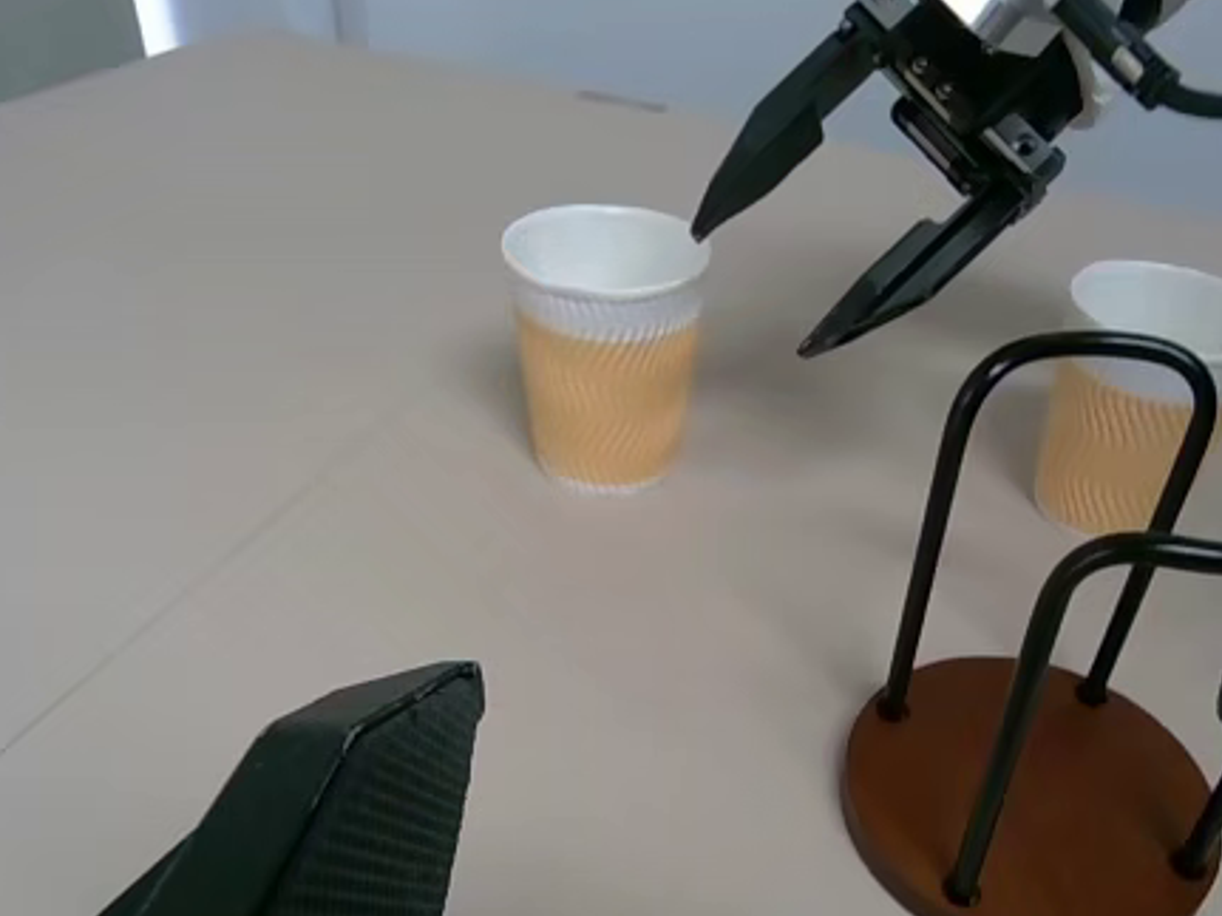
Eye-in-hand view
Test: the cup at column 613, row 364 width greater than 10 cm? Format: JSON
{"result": false}

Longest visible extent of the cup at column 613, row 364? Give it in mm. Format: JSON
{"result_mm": 98}

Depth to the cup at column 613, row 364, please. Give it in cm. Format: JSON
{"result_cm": 36.6}

